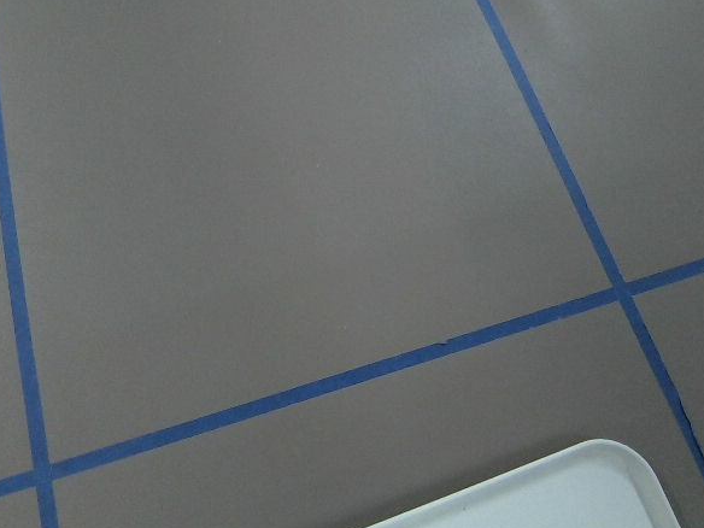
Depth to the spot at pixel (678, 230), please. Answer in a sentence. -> The camera sees the spot at pixel (678, 230) at a depth of 16.1 inches.
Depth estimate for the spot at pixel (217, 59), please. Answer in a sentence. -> Looking through the camera, the spot at pixel (217, 59) is about 17.6 inches away.
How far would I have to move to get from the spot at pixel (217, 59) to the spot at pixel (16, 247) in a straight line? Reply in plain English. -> Straight-line distance, the spot at pixel (217, 59) to the spot at pixel (16, 247): 8.1 inches.
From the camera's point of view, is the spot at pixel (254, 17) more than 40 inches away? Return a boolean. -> False
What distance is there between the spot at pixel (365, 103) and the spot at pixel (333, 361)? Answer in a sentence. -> Measured point to point, the spot at pixel (365, 103) and the spot at pixel (333, 361) are 7.9 inches apart.
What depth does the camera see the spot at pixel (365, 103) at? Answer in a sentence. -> The distance from the camera to the spot at pixel (365, 103) is 17.2 inches.
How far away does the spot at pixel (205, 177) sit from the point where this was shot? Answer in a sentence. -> In this image, the depth of the spot at pixel (205, 177) is roughly 16.3 inches.
